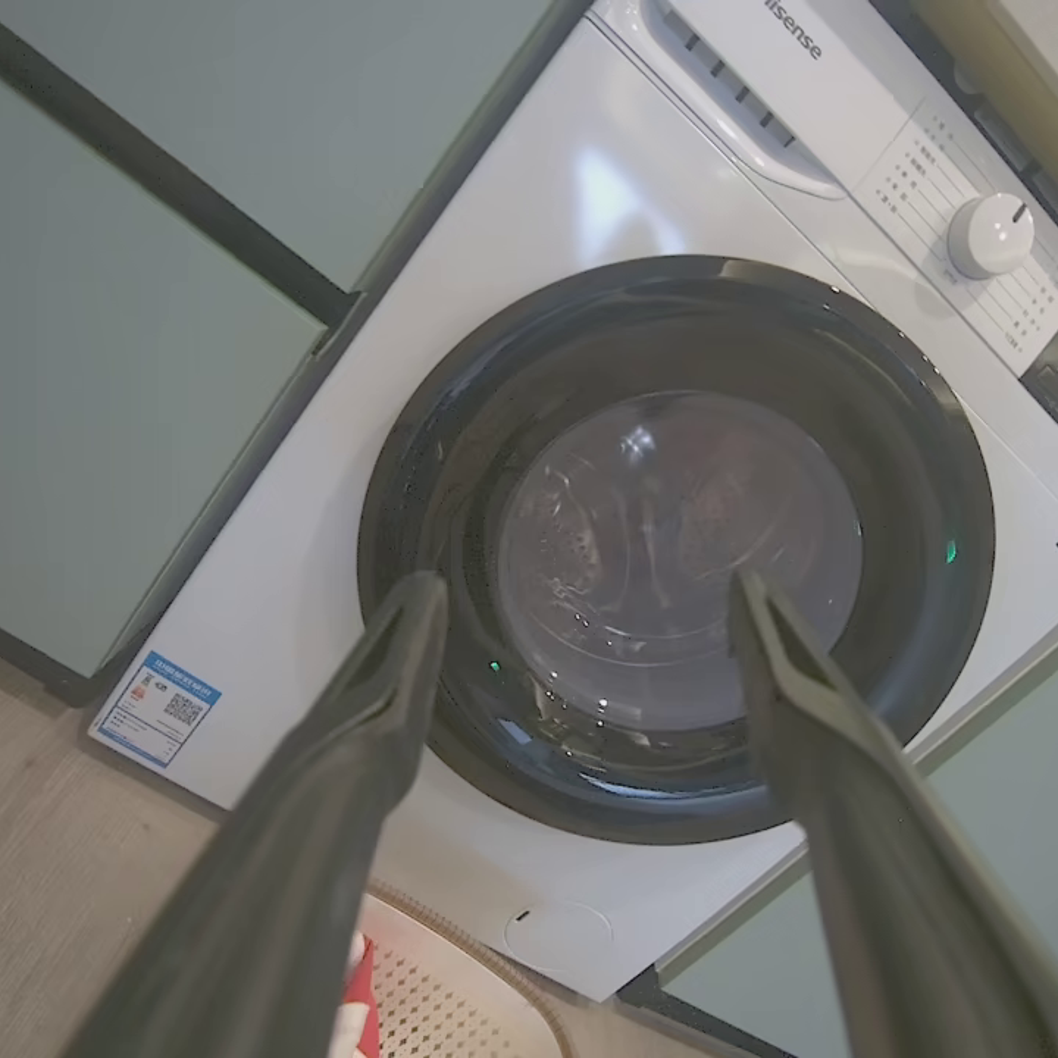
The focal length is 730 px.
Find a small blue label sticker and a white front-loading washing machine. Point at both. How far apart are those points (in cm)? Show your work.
Small blue label sticker: pixel (163, 703), depth ≈ 63.1 cm
White front-loading washing machine: pixel (706, 365), depth ≈ 52.8 cm
Difference in the image plane ≈ 53.9 cm
Depth difference = 63.1 - 52.8 = 10.3 cm
Total distance = √(difference in the image plane² + depth difference²) = √(53.9² + 10.3²) = 54.9 cm
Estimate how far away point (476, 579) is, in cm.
58.8
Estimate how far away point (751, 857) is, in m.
0.71
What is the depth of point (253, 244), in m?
0.49
